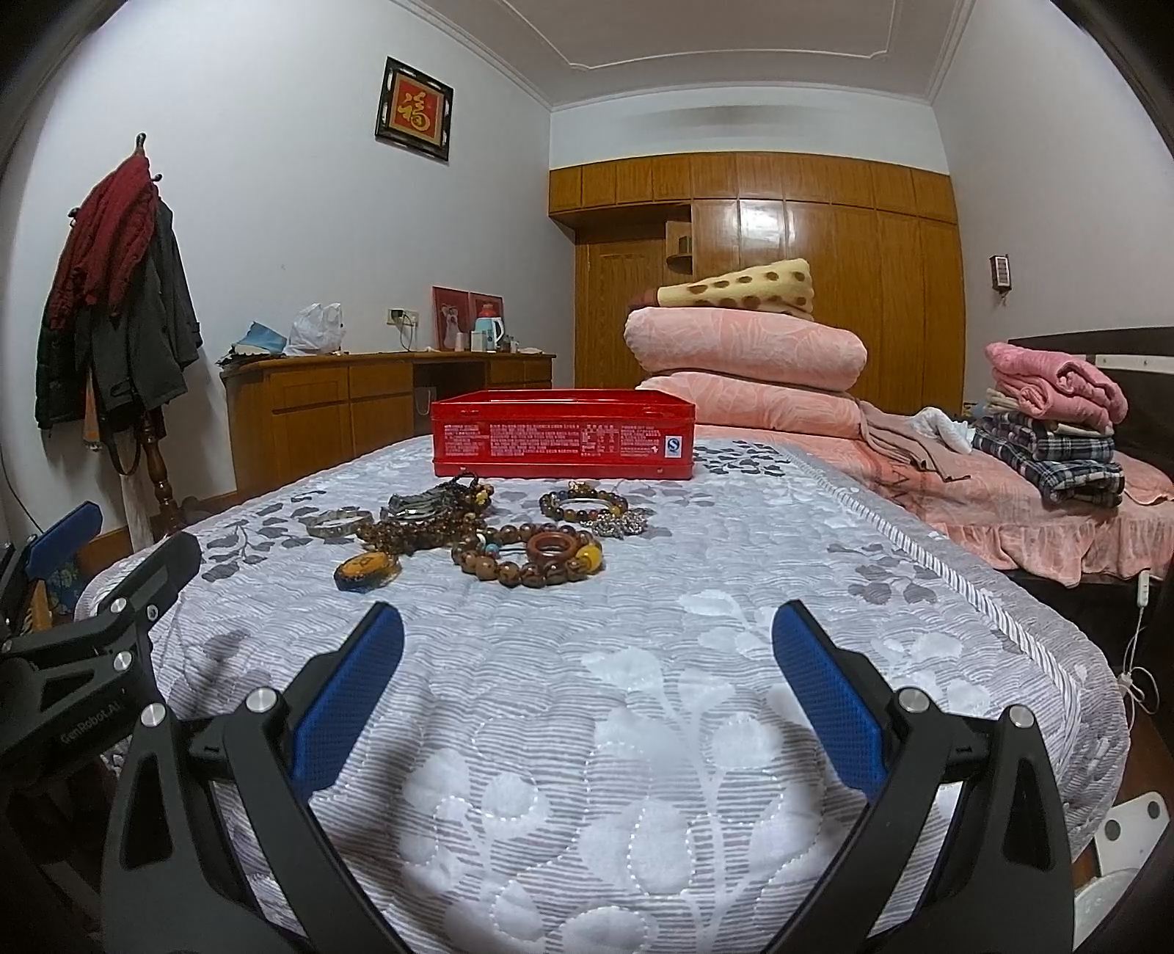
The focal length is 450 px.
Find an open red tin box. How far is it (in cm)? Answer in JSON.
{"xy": [563, 435], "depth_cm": 40.0}
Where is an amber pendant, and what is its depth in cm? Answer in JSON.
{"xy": [365, 571], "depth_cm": 19.7}
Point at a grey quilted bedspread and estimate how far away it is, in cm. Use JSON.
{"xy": [734, 558], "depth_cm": 23.8}
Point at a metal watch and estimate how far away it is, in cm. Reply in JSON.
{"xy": [419, 503], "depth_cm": 29.7}
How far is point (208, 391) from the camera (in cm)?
137.8
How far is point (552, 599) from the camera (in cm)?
19.5
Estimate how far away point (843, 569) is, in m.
0.21
